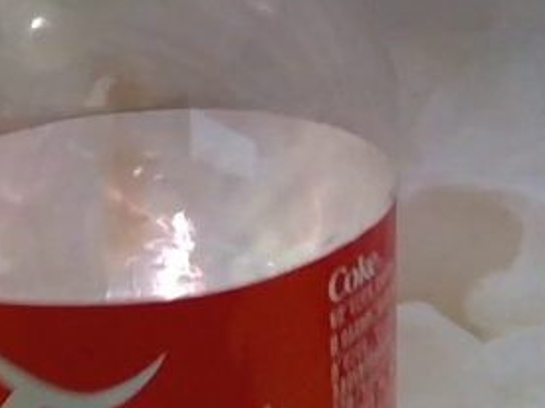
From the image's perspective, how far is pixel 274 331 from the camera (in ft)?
0.237

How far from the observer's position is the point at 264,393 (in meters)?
0.074

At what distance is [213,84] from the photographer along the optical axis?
0.396 ft

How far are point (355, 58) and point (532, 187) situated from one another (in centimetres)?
4.3

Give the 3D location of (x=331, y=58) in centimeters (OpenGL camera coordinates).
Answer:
(1.0, 2.4, -12.8)

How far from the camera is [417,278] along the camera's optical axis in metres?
0.148

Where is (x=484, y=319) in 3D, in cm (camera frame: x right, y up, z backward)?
(4.0, -2.2, -15.5)

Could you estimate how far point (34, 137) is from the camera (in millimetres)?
114

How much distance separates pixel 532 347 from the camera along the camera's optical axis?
0.160 meters

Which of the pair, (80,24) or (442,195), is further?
(442,195)

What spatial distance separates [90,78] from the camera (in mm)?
116

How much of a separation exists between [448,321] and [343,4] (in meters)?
0.064

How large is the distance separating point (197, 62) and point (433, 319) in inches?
2.68

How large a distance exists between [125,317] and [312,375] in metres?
0.020

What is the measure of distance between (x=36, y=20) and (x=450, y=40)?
0.069 meters

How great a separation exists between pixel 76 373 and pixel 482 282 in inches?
3.95

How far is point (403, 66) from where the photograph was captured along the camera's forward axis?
0.434ft

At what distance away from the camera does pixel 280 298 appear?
72 millimetres

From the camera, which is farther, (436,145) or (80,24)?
(436,145)

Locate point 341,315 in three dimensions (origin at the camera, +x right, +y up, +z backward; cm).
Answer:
(0.7, -1.1, -7.7)
